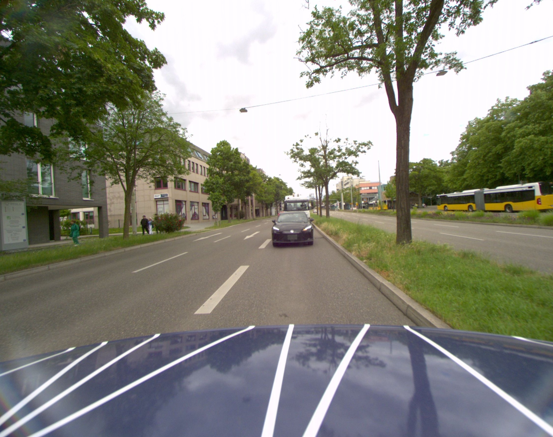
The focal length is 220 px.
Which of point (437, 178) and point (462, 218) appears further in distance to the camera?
point (437, 178)

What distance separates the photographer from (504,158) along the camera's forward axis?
88.6ft

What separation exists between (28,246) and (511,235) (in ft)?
85.1

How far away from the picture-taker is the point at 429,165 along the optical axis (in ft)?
164

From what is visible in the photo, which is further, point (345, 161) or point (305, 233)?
point (345, 161)

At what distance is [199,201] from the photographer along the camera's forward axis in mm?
39037

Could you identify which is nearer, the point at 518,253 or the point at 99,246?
the point at 518,253

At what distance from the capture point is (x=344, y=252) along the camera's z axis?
785cm

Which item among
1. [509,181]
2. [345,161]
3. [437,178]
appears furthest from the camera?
[437,178]

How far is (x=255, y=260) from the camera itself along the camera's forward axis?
7799 millimetres

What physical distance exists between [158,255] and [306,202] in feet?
40.5

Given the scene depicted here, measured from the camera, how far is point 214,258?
28.2ft

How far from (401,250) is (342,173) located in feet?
74.6

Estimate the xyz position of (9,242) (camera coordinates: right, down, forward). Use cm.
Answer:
(-1336, 117, 1229)

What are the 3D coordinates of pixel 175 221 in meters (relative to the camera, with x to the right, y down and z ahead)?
(-7.39, 0.21, 17.01)

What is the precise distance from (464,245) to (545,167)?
2374 centimetres

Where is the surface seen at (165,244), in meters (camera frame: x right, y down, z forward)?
(-6.27, 1.44, 13.23)

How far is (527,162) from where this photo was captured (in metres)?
22.8

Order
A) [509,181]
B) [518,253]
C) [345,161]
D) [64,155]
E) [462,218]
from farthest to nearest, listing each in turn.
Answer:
[509,181]
[345,161]
[462,218]
[64,155]
[518,253]

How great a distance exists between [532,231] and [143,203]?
39.6 meters

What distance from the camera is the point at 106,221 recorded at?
2208 cm

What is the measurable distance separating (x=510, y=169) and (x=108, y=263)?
38.0 m

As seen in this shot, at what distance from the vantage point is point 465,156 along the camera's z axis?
35.6m
